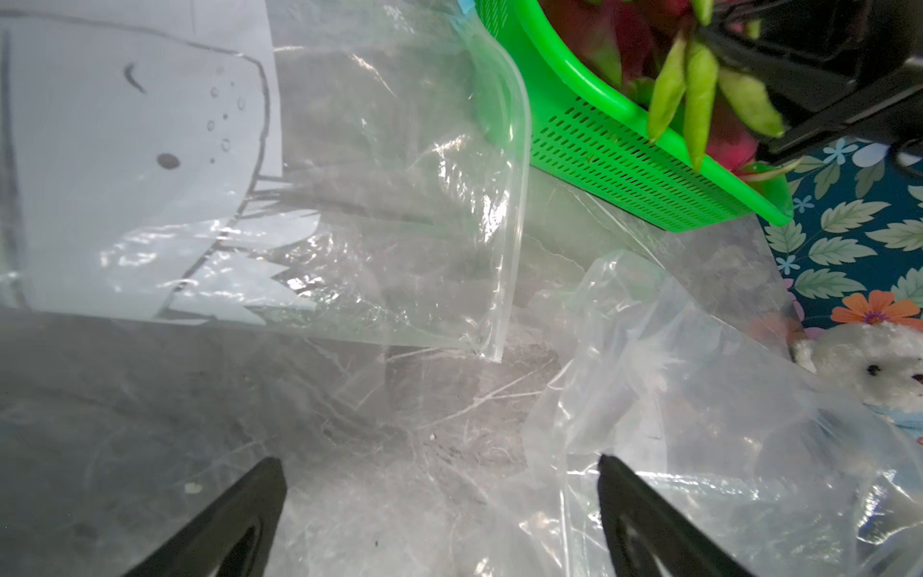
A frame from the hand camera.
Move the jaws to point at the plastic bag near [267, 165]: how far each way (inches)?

2.4 inches left / 2.9 inches up

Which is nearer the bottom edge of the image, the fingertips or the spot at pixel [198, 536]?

the spot at pixel [198, 536]

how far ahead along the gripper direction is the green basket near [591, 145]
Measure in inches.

8.6 inches

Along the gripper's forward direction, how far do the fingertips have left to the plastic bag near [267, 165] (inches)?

2.1 inches

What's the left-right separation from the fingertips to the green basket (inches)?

4.6 inches right

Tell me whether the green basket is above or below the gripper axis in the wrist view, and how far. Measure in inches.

2.7 inches up

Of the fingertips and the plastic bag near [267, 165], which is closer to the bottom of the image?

the fingertips

